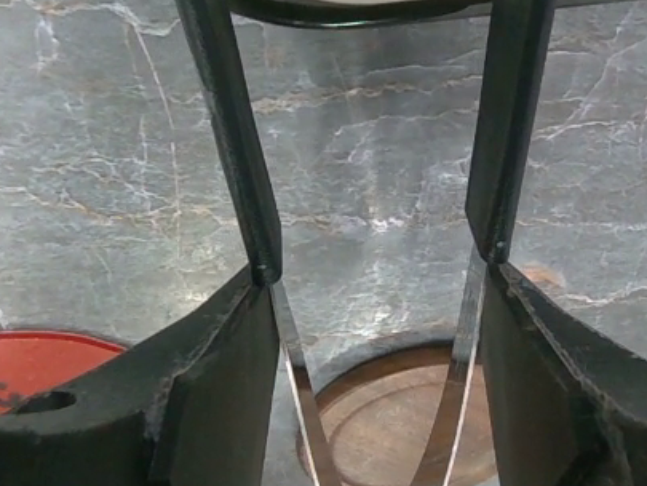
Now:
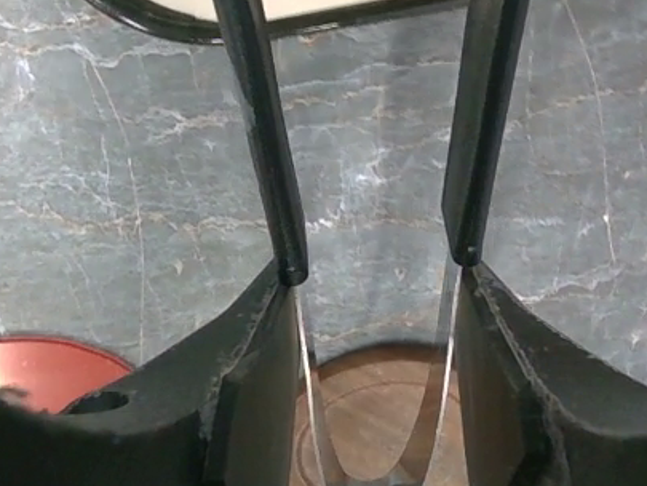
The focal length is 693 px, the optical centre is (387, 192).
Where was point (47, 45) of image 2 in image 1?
[78, 3]
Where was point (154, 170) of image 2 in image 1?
[202, 158]
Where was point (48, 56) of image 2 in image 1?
[79, 17]
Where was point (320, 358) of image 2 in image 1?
[362, 356]
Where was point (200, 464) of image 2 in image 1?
on the gripper
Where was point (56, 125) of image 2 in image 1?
[84, 101]
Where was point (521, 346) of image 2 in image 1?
on the gripper
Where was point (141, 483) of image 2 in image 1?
on the gripper
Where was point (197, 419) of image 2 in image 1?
on the gripper
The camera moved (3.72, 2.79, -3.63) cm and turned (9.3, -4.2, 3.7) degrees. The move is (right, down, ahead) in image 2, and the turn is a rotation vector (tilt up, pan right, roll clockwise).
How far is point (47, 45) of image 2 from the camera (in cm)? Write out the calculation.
Match in image 1: (78, 3)
Lens distortion: small
Without the rotation = (78, 3) rotated by (-9.3, 4.2, -3.7) degrees = (137, 141)
Parallax in y = 141 - 45 = 96 px
Pixels from centre = 141 - 192 = -51 px
Depth = (focal length * move down - pixels from centre * move ahead) / parallax = (693 * 2.79 - (-51) * (-3.63)) / 96 = (1933.47 - 185.13) / 96 = 1748.34 / 96 = 18.2 cm
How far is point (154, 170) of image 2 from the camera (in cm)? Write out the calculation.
Match in image 1: (202, 158)
Lens distortion: small
Without the rotation = (202, 158) rotated by (-9.3, 4.2, -3.7) degrees = (256, 281)
Parallax in y = 281 - 170 = 111 px
Pixels from centre = 281 - 192 = 89 px
Depth = (focal length * move down - pixels from centre * move ahead) / parallax = (693 * 2.79 - 89 * (-3.63)) / 111 = (1933.47 - (-323.07)) / 111 = 2256.54 / 111 = 20.3 cm
